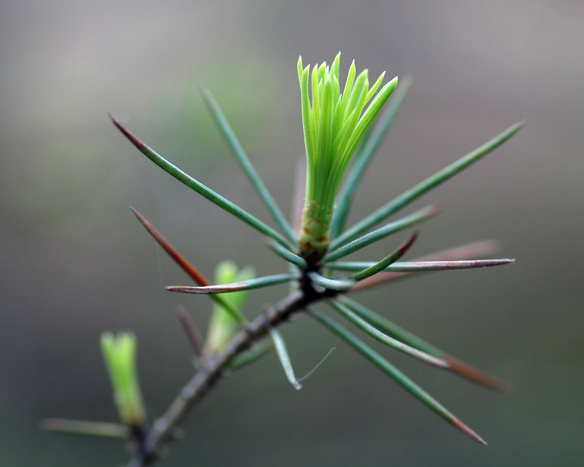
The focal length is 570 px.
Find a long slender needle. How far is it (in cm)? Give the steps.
Position in the image: (201, 188)
Endpoints: (109, 117), (292, 249)
Size in pixels = √((292 - 109)² + (249 - 117)²) = 226 px
Real size ≈ 2.1 cm
Depth = focal length · real size / size in pixels = 570 · 2.1 / 226 = 5.3 cm
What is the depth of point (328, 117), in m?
0.055
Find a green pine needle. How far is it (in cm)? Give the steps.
Position in the image: (425, 186)
Endpoints: (331, 246), (523, 123)
Size in pixels = √((523 - 331)² + (246 - 123)²) = 228 px
Real size ≈ 2.5 cm
Depth = focal length · real size / size in pixels = 570 · 2.5 / 228 = 6.2 cm
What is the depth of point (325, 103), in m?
0.054
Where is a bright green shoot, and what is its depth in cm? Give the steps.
Position in the image: (331, 140)
Endpoints: (308, 260), (340, 54)
Size in pixels = √((340 - 308)² + (260 - 54)²) = 208 px
Real size ≈ 2.1 cm
Depth = focal length · real size / size in pixels = 570 · 2.1 / 208 = 5.8 cm
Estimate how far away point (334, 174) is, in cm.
5.8
